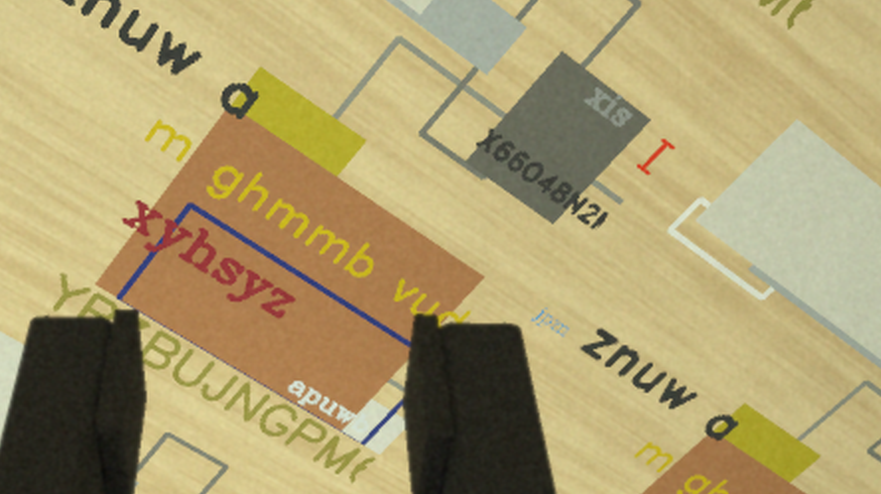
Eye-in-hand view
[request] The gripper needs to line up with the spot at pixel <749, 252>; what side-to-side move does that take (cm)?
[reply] Right 12.1cm.
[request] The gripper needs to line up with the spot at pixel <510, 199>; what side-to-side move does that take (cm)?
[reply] Right 5.7cm.
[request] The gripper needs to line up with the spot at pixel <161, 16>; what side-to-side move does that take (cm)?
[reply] Left 2.9cm.
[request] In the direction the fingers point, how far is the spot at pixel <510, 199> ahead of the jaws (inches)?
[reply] 5.4in.
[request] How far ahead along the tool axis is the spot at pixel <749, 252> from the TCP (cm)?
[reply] 13.6cm.
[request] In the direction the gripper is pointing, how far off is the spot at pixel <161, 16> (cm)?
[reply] 14.8cm.
